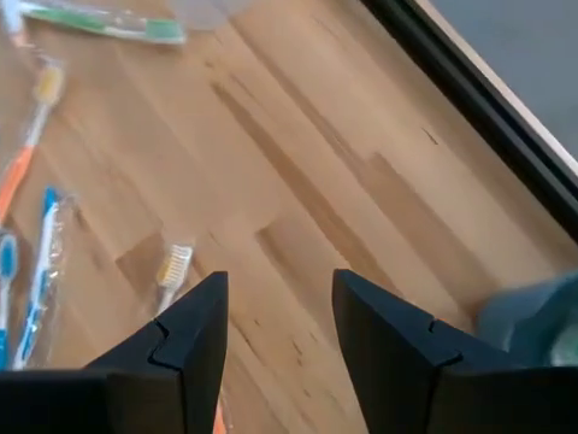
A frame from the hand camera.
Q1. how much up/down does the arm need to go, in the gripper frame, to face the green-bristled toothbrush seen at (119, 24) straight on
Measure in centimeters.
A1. 9.0 cm up

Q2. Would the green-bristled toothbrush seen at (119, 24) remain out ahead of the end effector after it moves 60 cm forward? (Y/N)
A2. N

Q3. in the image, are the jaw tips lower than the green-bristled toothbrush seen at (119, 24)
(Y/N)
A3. Y

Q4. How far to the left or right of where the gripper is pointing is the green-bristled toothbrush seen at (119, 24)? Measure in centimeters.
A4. 11.4 cm left

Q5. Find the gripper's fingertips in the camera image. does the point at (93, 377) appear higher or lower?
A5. lower

